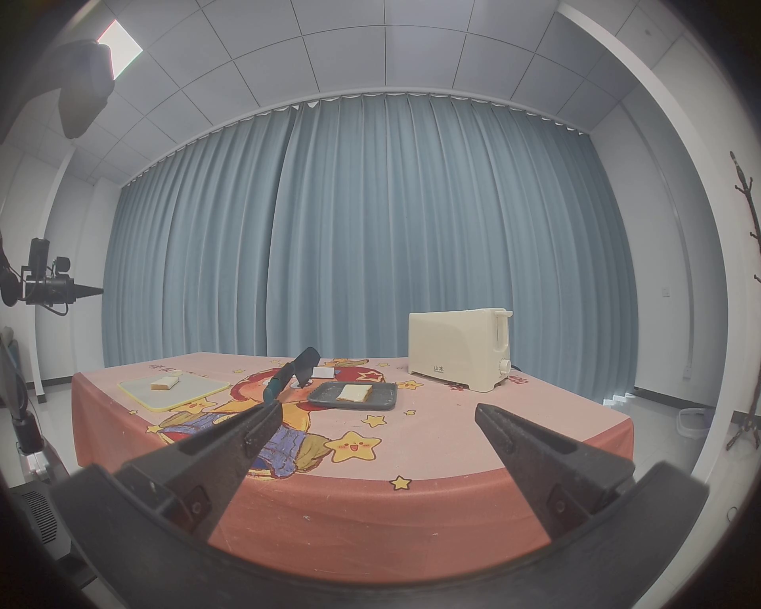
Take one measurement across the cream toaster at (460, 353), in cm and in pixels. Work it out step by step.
Real size ≈ 14.7 cm
Edges: (460, 310), (460, 383)
Size in pixels = 383 − 310 = 73 px
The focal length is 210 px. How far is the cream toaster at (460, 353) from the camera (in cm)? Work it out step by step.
Depth = focal length × real size ÷ size in pixels = 210 × 14.7 ÷ 73 = 42.3 cm
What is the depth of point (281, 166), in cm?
132.7
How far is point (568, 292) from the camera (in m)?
1.19
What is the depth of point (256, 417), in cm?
8.1
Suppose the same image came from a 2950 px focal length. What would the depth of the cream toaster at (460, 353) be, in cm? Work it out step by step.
Depth = focal length × real size ÷ size in pixels = 2950 × 14.7 ÷ 73 = 594.0 cm
